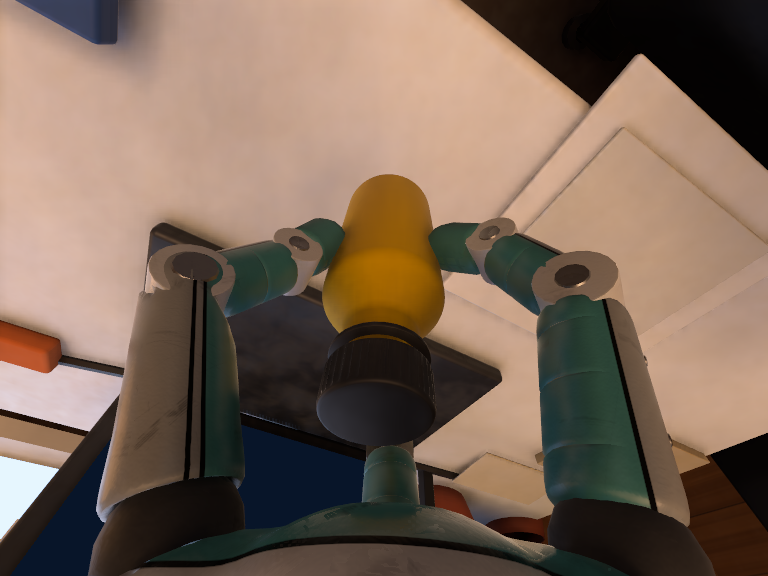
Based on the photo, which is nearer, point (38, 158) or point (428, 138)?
point (428, 138)

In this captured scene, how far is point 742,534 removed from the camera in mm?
1232

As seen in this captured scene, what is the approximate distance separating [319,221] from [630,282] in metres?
0.39

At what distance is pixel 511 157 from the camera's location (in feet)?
0.97

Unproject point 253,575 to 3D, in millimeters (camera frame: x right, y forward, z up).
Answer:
(-11, 28, -25)

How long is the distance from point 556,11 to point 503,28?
125 mm

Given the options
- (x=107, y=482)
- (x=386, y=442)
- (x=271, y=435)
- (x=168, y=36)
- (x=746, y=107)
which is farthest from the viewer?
(x=271, y=435)

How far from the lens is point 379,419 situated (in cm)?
7.9

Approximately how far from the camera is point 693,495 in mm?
1396

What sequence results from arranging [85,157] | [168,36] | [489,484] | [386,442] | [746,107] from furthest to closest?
[489,484] → [746,107] → [85,157] → [168,36] → [386,442]

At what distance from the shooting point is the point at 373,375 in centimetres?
7.1

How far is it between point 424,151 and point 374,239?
0.22m

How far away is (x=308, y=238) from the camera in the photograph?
0.11 meters

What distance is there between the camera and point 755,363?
1.472 ft

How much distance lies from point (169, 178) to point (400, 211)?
1.005 ft

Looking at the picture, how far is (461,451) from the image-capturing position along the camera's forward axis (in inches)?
25.04

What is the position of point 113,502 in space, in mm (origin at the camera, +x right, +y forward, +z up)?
(-37, 44, -30)

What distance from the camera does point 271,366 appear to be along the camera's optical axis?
17.98 inches

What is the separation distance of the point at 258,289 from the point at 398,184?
9.0cm

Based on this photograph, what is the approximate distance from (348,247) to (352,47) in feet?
0.74

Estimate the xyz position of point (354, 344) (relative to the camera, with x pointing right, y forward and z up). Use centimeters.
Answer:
(-0.7, 7.9, -1.4)

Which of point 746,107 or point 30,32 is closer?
point 30,32

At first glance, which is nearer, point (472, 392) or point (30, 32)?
point (30, 32)
